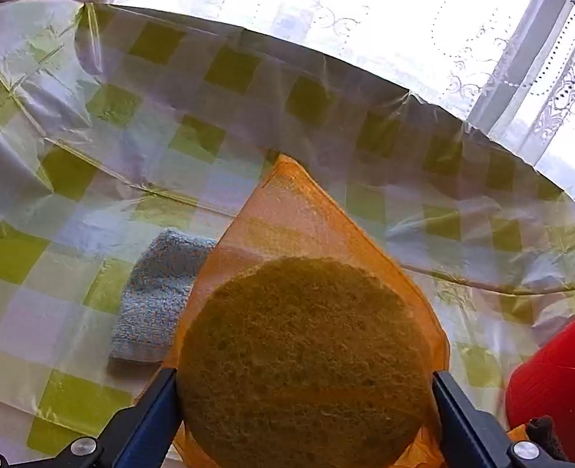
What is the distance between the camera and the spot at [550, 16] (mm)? ~449 mm
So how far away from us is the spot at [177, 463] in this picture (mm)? ~172 mm
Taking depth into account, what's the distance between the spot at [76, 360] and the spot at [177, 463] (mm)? ~94 mm
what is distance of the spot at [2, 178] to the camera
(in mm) ~252 mm
